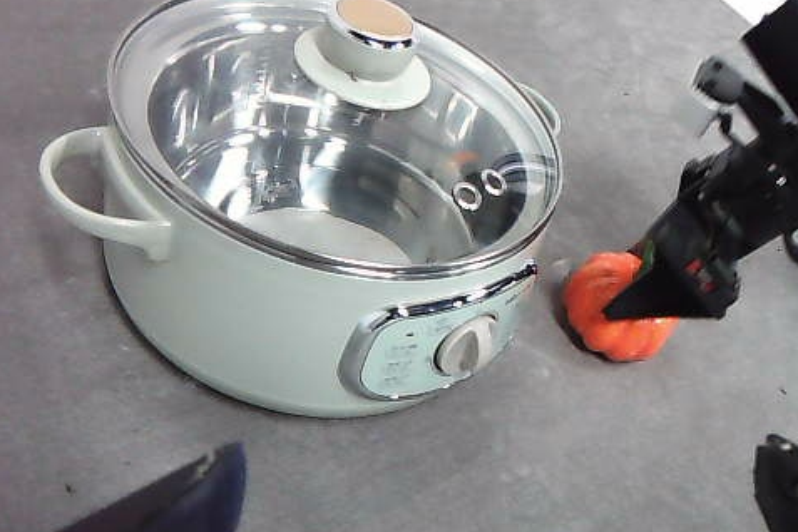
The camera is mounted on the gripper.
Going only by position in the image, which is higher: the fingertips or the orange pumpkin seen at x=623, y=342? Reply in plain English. The orange pumpkin seen at x=623, y=342 is higher in the image.
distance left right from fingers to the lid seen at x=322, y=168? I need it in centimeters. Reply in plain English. Best guess: 12.5 cm to the left.
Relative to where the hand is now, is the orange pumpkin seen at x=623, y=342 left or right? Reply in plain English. Right, I think.
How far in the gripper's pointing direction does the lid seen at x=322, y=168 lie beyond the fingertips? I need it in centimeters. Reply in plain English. 40.9 cm forward.
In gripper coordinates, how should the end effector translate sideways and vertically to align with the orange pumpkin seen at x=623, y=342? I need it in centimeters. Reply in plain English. The gripper should go 8.4 cm to the right and 13.7 cm down.
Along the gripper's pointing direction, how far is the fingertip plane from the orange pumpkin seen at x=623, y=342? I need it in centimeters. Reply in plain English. Approximately 37.9 cm.
